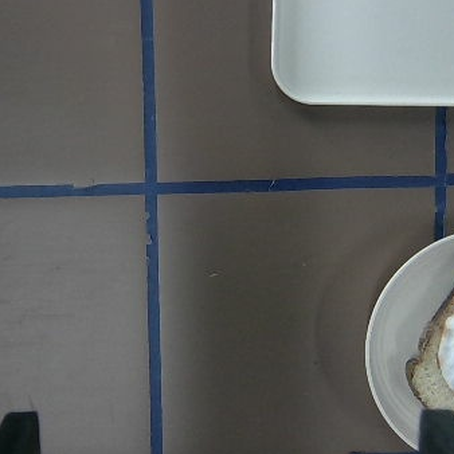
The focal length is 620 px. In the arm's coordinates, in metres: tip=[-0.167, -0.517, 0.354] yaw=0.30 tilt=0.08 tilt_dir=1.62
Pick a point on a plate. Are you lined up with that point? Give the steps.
Plate: at (415, 292)
Going straight down, the gripper lands at: (185, 259)
Gap right in the picture ≈ 0.190 m
Gap up in the picture ≈ -0.031 m
Picture right, in the arm's axes = (cos(yaw), sin(yaw)) = (cos(0.30), sin(0.30)) = (0.955, 0.296)
Picture up, in the arm's axes = (-sin(yaw), cos(yaw)) = (-0.296, 0.955)
Move = gap right * picture right + gap up * picture up = 0.190 * (0.955, 0.296) + (-0.031) * (-0.296, 0.955) = (0.191, 0.027) m
New position = tip + move = (-0.167, -0.517) + (0.191, 0.027) = (0.024, -0.490) m
Distance to move = sqrt(0.191^2 + 0.027^2) = 0.193 m
Lined up (within 0.02 m)? 0.193 >= 0.02, so no
